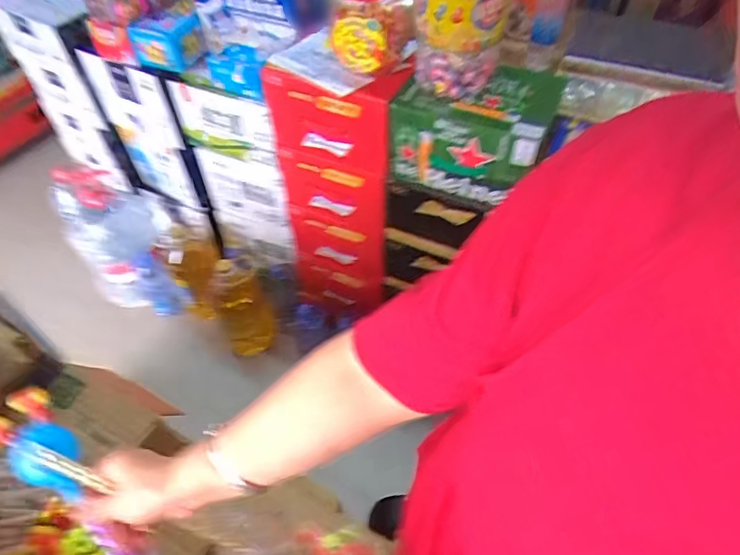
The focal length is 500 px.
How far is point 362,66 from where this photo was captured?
0.894 m

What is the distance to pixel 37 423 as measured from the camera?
49.3 centimetres

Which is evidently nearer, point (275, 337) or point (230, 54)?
point (230, 54)

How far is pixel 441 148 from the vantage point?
89.6 centimetres

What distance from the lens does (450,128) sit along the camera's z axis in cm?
86.5

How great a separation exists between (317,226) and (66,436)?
793 mm

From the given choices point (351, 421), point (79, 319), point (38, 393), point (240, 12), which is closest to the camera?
point (351, 421)

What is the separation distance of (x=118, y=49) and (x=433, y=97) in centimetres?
90.9

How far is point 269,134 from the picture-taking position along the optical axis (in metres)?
1.187

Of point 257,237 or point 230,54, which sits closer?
point 230,54

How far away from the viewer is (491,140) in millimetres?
845

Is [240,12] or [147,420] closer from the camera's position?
[147,420]

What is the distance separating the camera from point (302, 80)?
0.961 m

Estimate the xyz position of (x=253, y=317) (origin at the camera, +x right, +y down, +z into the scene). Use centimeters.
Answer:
(-34.7, 12.0, 147.5)

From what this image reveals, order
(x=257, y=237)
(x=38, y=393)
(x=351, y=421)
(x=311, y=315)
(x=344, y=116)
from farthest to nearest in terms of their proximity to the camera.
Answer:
(x=257, y=237) > (x=311, y=315) > (x=344, y=116) > (x=38, y=393) > (x=351, y=421)

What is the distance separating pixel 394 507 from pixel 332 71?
1.030 meters

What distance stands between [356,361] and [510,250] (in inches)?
6.57

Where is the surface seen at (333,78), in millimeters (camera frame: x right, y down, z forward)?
(-69, -372, 923)

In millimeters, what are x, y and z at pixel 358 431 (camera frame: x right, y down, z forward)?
(-10, 129, 414)

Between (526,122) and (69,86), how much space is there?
1.384 m

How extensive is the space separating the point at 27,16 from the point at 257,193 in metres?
0.779

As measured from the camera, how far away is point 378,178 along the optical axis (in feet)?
3.536

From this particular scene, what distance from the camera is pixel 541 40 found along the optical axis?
3.564 feet
